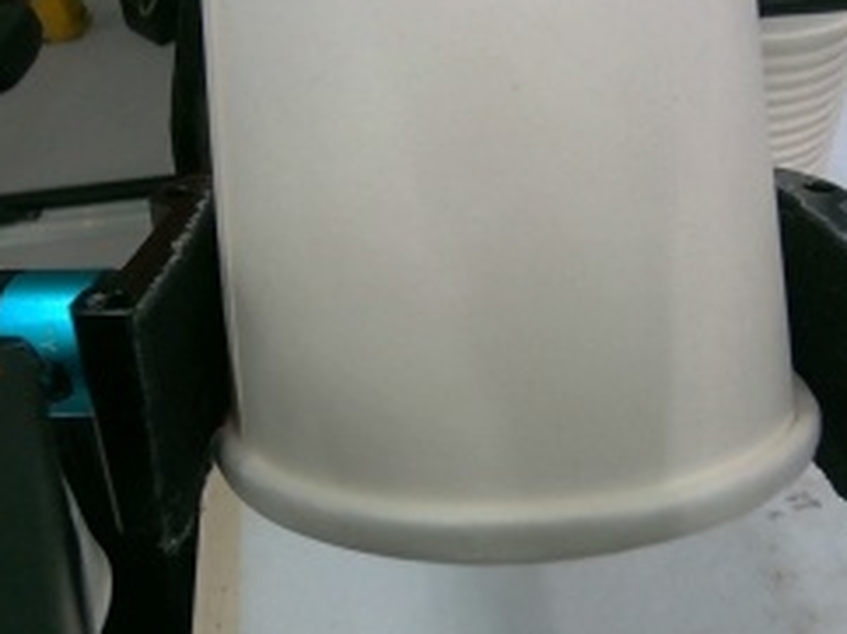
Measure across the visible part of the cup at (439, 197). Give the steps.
Physical span ~ 6.3 cm
Edges: (213, 208), (773, 182)
Span in pixels = sqrt((773 - 213)**2 + (208 - 182)**2) = 561 px
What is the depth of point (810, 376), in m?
0.10
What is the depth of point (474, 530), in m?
0.07
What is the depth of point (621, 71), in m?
0.07
